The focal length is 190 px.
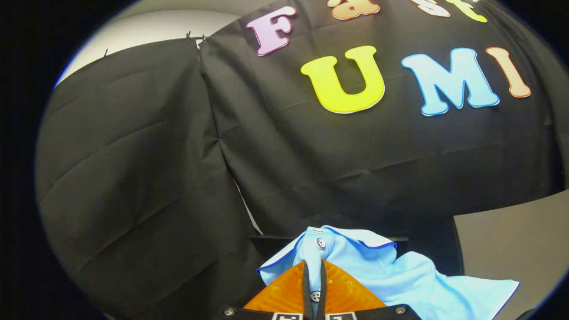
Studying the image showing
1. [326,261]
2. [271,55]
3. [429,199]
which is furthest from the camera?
[271,55]

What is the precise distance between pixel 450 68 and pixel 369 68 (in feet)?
1.124

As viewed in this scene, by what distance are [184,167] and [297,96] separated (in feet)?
1.931

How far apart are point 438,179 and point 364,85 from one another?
1.780 ft

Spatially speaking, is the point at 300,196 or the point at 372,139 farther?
the point at 300,196

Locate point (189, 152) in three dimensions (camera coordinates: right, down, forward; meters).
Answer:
(-0.424, -0.051, 0.789)

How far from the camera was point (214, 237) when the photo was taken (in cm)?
74.2

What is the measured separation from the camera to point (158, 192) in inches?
25.41

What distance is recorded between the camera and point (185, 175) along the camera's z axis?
750 mm

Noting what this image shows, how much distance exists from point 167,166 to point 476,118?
1258 mm

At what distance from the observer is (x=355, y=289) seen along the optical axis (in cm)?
8.2

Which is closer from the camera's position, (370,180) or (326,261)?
(326,261)

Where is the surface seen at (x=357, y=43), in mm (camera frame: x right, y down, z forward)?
(268, -579, 630)

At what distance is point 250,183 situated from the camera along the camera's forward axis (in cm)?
86.7

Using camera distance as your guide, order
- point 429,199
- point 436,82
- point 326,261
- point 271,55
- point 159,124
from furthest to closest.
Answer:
1. point 271,55
2. point 159,124
3. point 429,199
4. point 436,82
5. point 326,261

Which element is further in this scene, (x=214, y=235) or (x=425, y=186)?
(x=214, y=235)

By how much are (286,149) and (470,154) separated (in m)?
0.794

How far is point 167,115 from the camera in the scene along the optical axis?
29.24 inches

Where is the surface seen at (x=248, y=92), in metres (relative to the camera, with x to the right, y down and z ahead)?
(-0.178, -0.359, 0.838)

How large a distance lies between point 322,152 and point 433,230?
685 mm

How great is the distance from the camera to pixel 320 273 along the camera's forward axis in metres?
0.109

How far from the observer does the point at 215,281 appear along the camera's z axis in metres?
0.657

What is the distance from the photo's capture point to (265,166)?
0.860 metres
